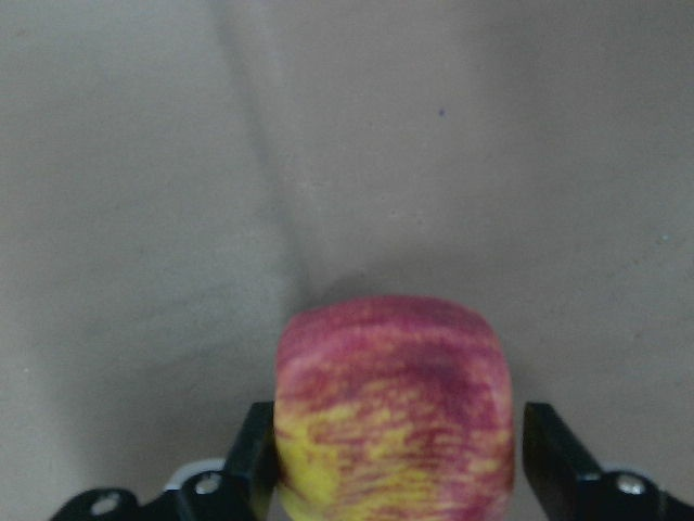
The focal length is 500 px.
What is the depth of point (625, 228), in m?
0.165
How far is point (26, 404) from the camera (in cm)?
17.1
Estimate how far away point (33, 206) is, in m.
0.167
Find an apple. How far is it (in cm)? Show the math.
Position in the image: (394, 411)
Edges: (274, 408), (511, 408)
Apparent size = 511 - 274 = 237 px
Real size ≈ 5.9 cm
Distance from the camera = focal length * real size / apparent size = 500 * 5.9 / 237 = 12.4 cm
